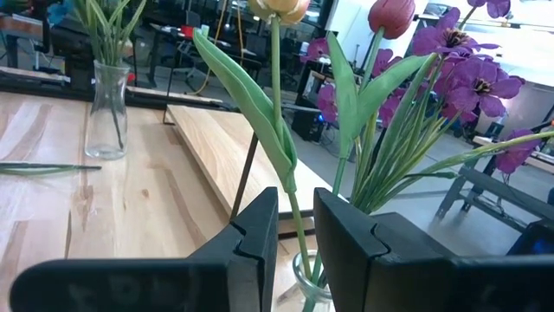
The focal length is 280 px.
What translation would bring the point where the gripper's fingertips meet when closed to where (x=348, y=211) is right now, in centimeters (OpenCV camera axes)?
(1.1, -0.2, -2.7)

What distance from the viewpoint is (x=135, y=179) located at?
1.332 feet

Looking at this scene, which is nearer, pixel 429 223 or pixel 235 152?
pixel 235 152

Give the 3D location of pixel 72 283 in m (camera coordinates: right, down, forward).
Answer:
(-0.025, 0.016, 0.034)

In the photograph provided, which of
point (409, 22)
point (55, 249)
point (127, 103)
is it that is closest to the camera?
point (409, 22)

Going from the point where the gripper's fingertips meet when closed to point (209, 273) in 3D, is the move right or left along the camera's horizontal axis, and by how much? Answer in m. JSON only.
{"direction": "left", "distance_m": 0.019}

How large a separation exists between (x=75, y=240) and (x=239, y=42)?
15.994ft

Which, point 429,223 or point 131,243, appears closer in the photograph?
point 131,243

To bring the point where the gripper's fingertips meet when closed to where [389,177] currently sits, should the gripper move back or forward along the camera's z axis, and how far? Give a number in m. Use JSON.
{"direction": "forward", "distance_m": 0.095}

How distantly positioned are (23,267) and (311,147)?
127.27 inches

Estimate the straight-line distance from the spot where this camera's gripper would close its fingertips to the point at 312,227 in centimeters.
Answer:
32.7

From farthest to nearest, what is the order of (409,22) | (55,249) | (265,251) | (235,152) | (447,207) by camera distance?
(447,207) → (235,152) → (55,249) → (409,22) → (265,251)

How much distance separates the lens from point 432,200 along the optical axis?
115.53 inches

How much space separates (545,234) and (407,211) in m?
0.921

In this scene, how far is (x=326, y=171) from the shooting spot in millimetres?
2876

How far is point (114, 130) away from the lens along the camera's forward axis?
428mm

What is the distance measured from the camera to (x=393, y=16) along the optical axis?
0.226 m

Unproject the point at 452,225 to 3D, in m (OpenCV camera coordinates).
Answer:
(1.582, 0.646, 2.488)

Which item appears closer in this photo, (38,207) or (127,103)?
(38,207)

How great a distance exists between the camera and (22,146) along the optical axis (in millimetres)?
401

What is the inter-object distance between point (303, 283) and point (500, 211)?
284.4cm

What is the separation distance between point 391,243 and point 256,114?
112mm

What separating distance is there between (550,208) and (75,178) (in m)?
2.498

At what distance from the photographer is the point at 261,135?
0.541 feet

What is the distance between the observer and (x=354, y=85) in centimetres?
21.1

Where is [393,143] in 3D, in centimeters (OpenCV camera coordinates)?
(8.5, -0.7, 20.2)

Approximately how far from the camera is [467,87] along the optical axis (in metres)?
0.168
